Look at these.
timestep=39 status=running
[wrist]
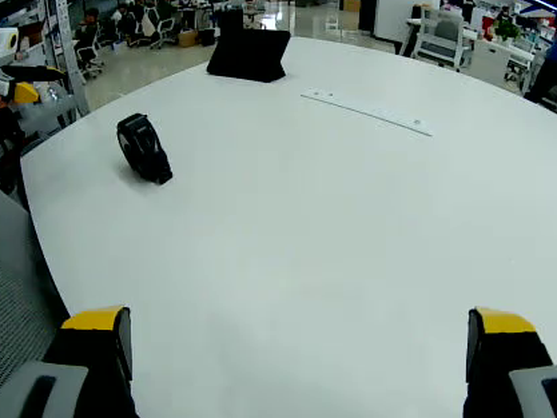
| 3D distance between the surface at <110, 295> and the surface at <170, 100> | 50.1 cm |
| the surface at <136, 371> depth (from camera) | 20.3 cm |
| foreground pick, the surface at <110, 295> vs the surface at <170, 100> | The surface at <110, 295> |
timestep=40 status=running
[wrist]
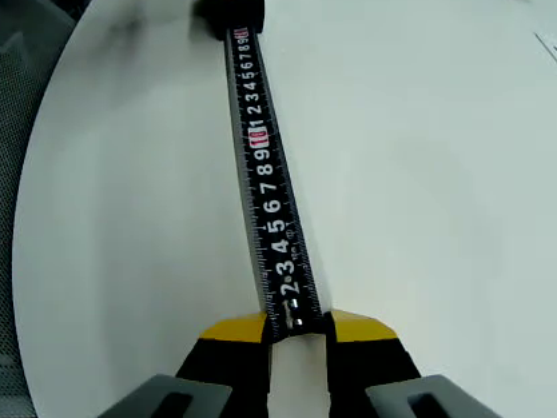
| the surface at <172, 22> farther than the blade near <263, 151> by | 6.4 cm |
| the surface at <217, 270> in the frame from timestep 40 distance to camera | 13.9 cm |
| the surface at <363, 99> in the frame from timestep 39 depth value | 57.4 cm |
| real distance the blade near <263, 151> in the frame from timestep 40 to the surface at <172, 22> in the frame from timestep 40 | 18.1 cm |
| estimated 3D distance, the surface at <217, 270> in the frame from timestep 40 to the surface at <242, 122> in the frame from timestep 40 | 8.1 cm |
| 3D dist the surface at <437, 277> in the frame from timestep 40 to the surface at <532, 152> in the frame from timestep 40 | 13.1 cm |
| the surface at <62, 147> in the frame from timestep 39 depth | 49.0 cm |
